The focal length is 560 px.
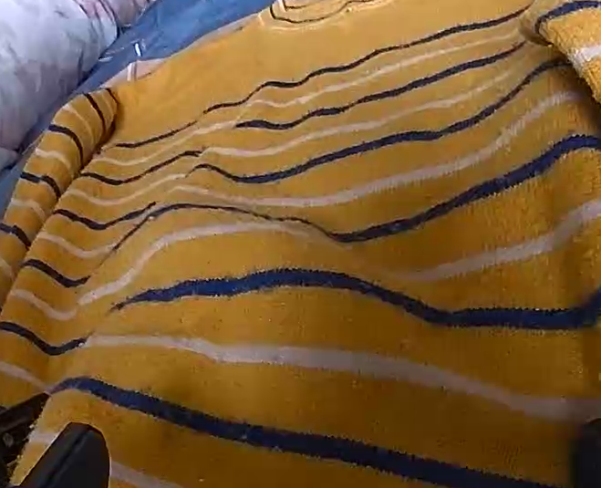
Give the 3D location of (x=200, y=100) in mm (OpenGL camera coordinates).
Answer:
(-66, 94, -357)

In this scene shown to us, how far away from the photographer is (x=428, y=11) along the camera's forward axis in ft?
0.903

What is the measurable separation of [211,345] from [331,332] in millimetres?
35

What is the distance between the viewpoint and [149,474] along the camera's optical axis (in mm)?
130

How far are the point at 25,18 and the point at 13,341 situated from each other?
52.6 cm

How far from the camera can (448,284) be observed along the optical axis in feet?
0.439

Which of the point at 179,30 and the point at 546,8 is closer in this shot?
the point at 546,8

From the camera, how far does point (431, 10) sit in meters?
0.274

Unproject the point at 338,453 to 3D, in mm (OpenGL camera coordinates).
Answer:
(8, -45, -115)

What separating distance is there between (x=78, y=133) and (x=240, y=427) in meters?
0.309

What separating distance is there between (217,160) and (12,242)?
15.4cm

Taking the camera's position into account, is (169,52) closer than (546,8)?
No

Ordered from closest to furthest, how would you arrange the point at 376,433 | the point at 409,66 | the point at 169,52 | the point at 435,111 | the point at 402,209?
the point at 376,433 < the point at 402,209 < the point at 435,111 < the point at 409,66 < the point at 169,52

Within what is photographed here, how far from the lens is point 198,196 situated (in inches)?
8.93

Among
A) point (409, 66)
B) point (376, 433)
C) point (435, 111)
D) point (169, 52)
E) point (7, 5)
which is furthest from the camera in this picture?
point (7, 5)

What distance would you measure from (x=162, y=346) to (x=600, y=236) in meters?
0.119

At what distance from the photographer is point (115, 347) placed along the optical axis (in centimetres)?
16.6

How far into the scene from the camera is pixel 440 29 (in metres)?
0.253

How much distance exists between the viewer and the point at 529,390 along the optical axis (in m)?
0.107

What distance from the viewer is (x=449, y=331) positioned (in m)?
0.124

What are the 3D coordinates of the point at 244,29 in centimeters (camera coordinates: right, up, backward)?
(-4.5, 16.6, -41.2)

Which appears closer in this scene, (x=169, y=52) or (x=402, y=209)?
(x=402, y=209)

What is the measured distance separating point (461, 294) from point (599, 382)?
0.041 metres
